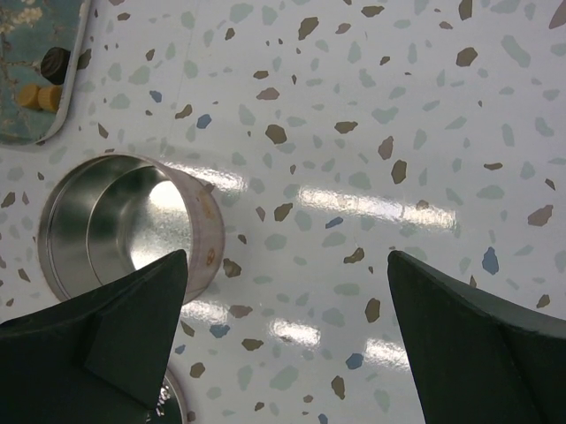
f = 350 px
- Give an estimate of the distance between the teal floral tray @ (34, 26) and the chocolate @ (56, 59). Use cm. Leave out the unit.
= 6.1
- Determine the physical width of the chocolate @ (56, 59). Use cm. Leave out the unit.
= 2.4
